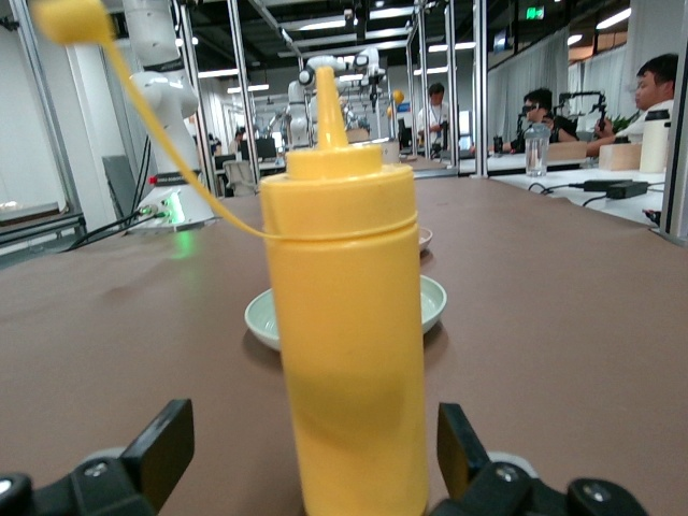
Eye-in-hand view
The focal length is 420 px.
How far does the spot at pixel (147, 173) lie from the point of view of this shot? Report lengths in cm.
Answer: Around 123.0 cm
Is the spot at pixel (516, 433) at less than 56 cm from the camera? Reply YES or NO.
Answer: YES
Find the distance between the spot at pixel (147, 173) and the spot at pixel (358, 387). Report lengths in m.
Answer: Around 1.264 m
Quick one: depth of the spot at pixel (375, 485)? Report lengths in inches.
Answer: Around 6.8 in
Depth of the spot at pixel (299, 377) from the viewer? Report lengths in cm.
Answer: Around 16.6 cm
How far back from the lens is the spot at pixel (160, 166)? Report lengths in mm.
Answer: Around 1102 mm
